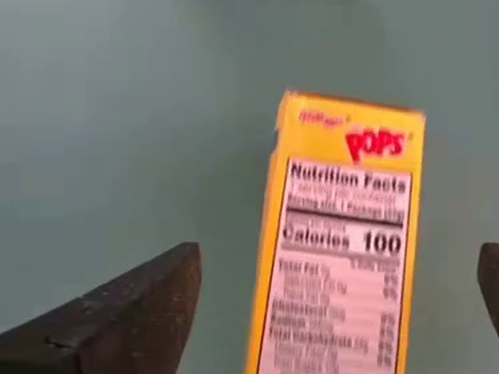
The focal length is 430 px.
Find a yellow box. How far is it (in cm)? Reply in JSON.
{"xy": [339, 230], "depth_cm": 12.0}
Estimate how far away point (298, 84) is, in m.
0.208
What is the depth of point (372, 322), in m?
0.117
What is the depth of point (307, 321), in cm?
11.6
